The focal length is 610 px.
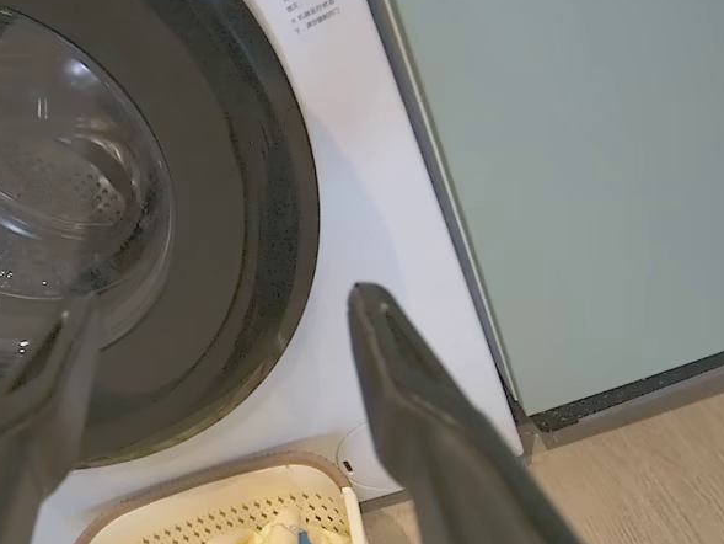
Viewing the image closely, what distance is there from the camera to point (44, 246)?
1.371 feet

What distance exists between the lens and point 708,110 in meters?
0.438

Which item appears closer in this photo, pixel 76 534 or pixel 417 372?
pixel 417 372

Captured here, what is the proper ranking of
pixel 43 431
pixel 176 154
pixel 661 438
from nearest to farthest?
1. pixel 43 431
2. pixel 176 154
3. pixel 661 438

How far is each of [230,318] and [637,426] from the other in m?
0.428

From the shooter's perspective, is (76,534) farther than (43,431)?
Yes

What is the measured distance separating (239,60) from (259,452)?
0.375 meters

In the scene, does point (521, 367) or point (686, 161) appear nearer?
point (686, 161)

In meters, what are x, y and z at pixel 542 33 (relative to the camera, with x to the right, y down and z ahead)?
(0.108, -0.144, 0.384)

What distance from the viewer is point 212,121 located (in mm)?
340

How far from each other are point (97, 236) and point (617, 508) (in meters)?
0.501

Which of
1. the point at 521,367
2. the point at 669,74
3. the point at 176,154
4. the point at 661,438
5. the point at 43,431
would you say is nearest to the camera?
the point at 43,431

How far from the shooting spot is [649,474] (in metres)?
0.607

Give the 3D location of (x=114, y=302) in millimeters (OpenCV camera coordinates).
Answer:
(-191, 25, 445)

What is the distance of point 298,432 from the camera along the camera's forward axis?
0.551m

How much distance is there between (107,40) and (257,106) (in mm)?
94

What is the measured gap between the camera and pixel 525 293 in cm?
50.2

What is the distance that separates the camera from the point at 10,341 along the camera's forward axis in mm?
453

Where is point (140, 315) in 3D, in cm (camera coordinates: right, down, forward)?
(-16.3, 3.4, 43.0)

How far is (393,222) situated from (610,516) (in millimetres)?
342

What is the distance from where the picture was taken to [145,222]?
0.411 meters

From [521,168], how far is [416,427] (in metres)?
0.380

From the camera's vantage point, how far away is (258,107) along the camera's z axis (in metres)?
0.330
